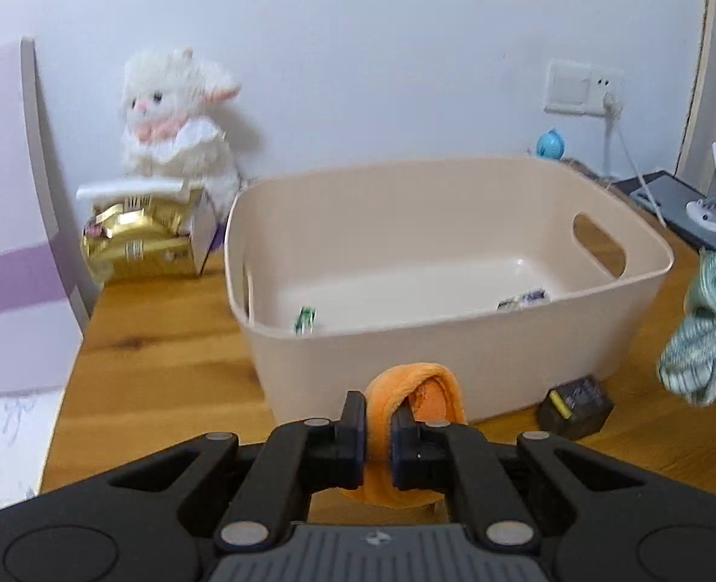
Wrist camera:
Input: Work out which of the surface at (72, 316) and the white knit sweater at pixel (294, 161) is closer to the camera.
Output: Not in this picture
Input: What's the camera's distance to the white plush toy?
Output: Around 18.7 inches
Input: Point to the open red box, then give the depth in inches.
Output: No open red box in view
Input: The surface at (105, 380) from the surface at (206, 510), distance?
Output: Around 12.9 inches
